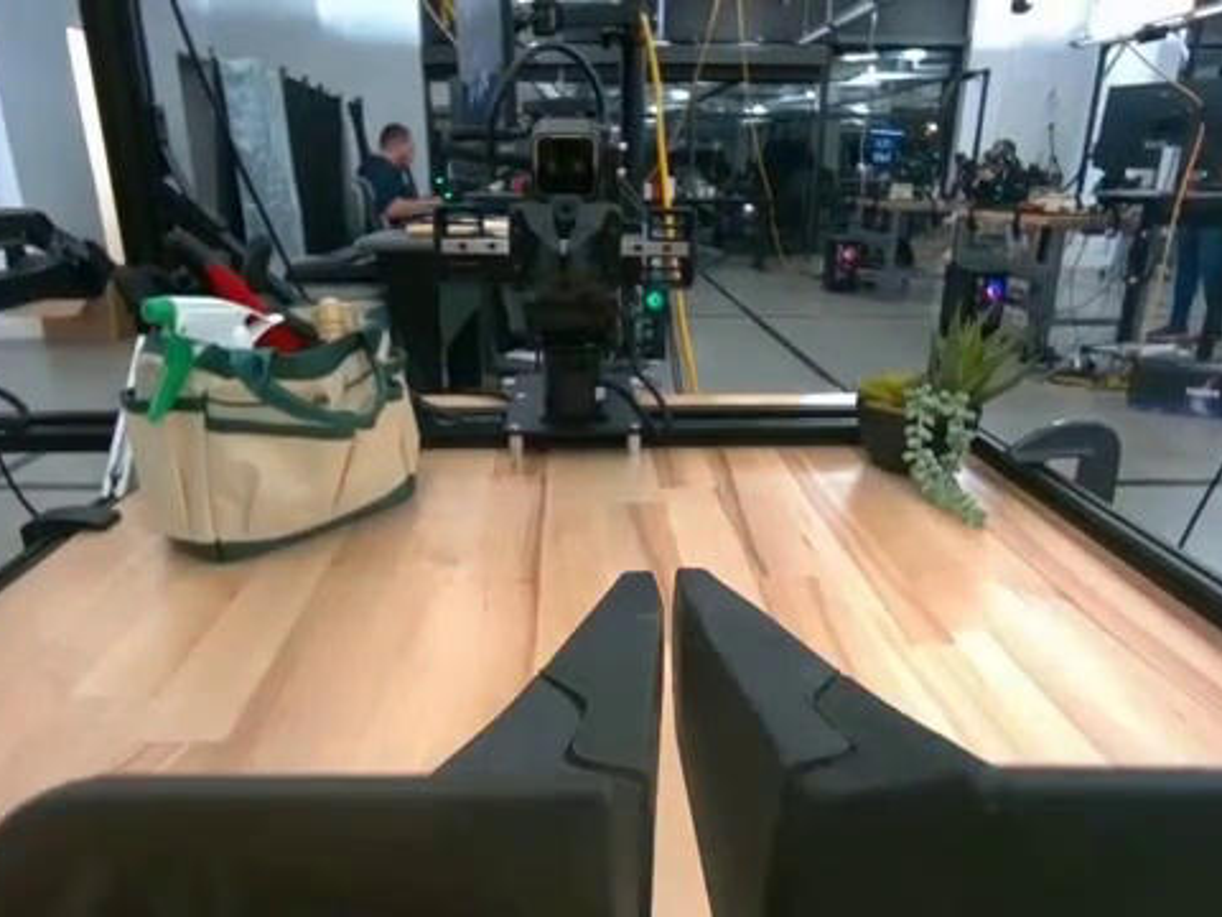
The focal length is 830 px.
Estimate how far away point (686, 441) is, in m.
0.77
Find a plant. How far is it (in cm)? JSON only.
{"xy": [978, 368], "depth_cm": 66.8}
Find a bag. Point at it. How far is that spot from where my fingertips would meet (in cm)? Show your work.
Where the fingertips would meet: at (668, 603), depth: about 10.9 cm
Bag: at (276, 457), depth: about 52.0 cm
Ahead = object depth - fingertip depth = 52.0 - 10.9 = 41.1 cm
Right of the fingertips: about -20.8 cm
Down from the fingertips: about -2.2 cm
Distance = sqrt(ahead^2 + right^2 + down^2) = sqrt(41.1^2 + (-20.8)^2 + (-2.2)^2) = 46.1 cm
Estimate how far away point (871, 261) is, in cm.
645.5
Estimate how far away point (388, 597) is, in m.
0.50
